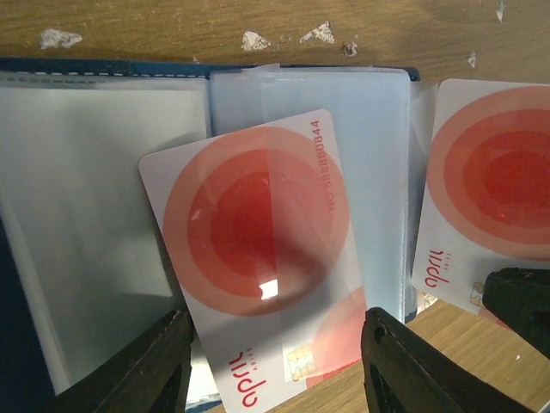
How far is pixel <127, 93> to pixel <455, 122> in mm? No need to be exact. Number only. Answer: 93
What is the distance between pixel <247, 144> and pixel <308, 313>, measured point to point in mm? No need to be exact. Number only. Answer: 55
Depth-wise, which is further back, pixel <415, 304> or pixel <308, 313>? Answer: pixel <415, 304>
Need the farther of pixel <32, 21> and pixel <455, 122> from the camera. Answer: pixel <455, 122>
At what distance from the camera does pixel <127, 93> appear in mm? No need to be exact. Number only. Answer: 81
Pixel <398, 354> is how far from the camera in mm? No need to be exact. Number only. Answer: 73
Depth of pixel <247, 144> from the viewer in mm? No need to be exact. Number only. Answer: 89
